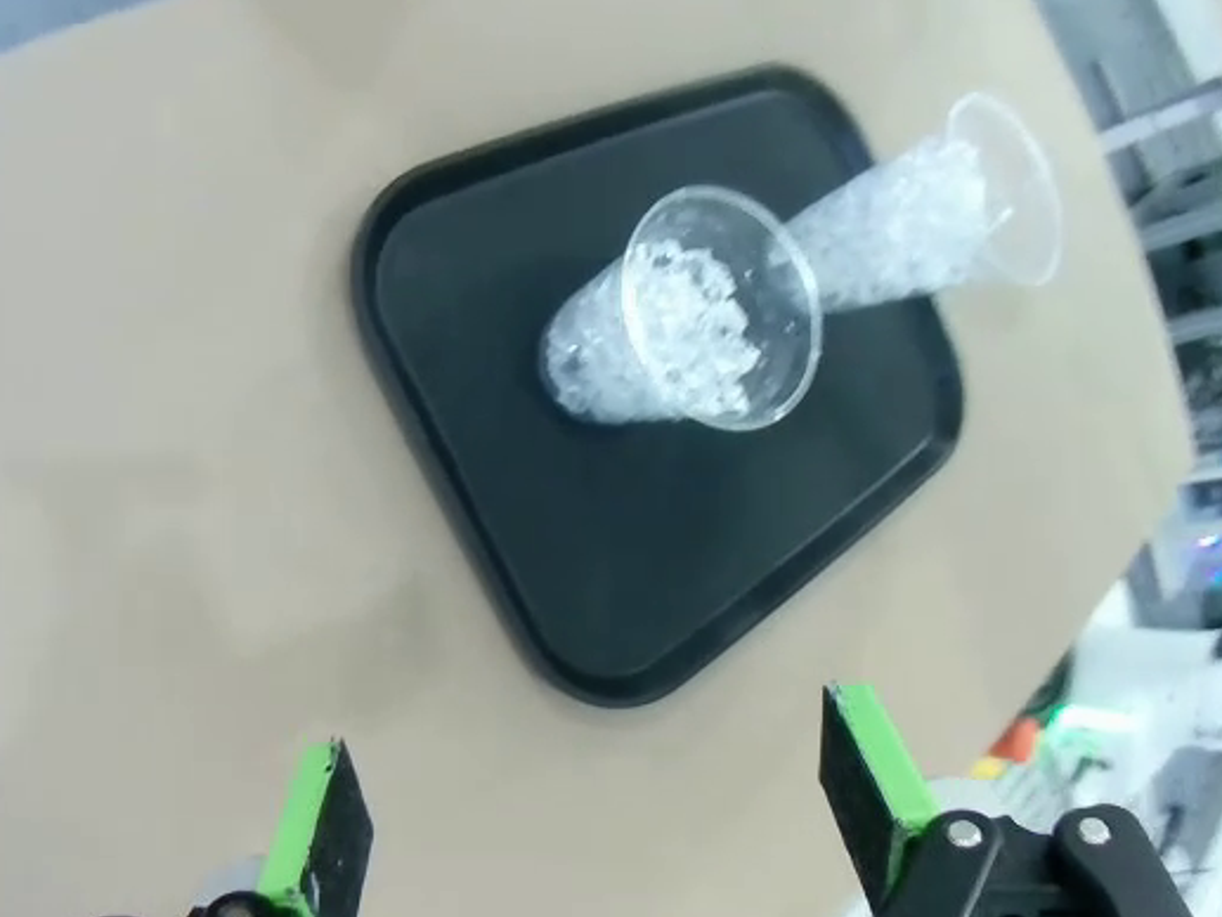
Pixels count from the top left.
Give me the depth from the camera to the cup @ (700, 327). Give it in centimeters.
It's 34.0 centimeters away.
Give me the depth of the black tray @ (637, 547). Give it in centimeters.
It's 42.0 centimeters away.
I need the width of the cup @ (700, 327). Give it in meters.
Looks like 0.106 meters.
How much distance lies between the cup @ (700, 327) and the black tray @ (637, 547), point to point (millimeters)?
About 126 millimeters.
